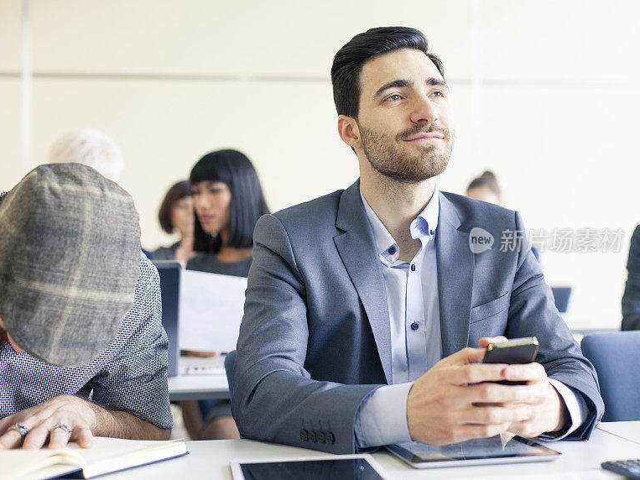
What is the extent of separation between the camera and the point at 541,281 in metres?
1.65

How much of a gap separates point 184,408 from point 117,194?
2404 mm

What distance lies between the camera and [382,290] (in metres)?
1.57

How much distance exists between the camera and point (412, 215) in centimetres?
174

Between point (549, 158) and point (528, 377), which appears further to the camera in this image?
point (549, 158)

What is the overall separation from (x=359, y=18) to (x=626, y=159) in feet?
8.96

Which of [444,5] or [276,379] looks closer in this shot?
[276,379]

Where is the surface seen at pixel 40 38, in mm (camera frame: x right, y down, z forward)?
(-2298, -1659, 5428)

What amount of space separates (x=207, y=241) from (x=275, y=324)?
218cm

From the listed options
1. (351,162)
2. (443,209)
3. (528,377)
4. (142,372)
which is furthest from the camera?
(351,162)

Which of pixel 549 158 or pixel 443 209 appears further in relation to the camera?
pixel 549 158

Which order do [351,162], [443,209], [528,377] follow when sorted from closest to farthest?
[528,377] → [443,209] → [351,162]

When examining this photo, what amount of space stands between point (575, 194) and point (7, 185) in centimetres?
494

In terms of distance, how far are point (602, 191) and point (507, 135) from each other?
1020mm

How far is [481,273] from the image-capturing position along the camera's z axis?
5.33ft

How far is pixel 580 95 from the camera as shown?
5.99 metres

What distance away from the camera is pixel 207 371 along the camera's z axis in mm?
2443

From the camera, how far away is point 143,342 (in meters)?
1.50

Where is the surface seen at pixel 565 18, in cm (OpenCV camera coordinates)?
(221, -199, 595)

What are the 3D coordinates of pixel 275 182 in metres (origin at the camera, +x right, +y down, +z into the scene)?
(-0.38, -0.49, 5.68)

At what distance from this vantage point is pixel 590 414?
1281 mm

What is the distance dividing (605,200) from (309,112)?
9.15 feet

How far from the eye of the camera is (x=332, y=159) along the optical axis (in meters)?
5.71
